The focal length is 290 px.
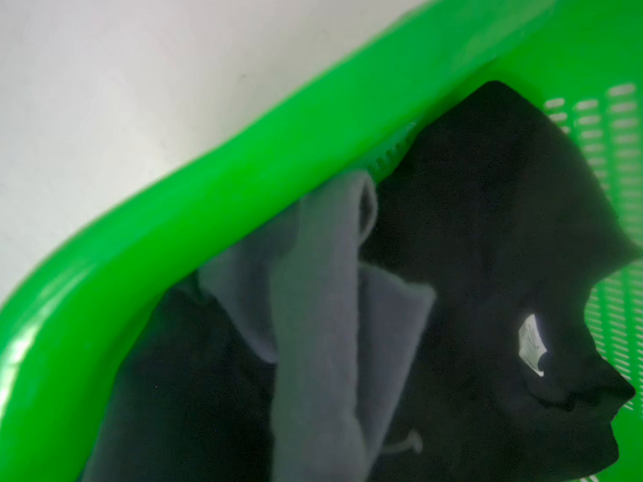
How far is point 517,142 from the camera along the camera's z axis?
0.143 meters

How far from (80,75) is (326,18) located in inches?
4.13

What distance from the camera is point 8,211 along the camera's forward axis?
116mm

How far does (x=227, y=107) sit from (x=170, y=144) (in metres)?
0.030

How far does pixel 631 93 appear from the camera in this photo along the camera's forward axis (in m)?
0.128

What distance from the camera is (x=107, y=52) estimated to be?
110 millimetres

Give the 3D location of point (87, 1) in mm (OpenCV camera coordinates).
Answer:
(-88, -84, 104)

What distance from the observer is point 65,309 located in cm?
6.0

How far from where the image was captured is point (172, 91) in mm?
121

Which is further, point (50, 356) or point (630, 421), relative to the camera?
point (630, 421)

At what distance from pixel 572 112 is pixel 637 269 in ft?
0.298

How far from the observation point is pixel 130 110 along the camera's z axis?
0.388 ft

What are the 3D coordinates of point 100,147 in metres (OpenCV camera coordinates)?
(-0.093, -0.037, 0.119)

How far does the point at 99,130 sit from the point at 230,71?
0.059 metres

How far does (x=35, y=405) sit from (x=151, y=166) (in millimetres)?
92

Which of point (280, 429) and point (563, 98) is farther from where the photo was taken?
point (563, 98)

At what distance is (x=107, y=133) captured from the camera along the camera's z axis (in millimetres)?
118

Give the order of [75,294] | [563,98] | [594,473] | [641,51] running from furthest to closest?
[594,473], [563,98], [641,51], [75,294]

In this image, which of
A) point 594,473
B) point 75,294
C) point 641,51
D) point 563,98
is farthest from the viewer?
point 594,473

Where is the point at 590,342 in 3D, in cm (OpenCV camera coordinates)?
(17.5, 6.1, 20.0)

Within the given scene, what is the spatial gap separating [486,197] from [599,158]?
58 mm

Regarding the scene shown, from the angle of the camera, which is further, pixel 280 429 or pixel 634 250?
pixel 634 250

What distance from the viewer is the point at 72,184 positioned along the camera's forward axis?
0.120 m
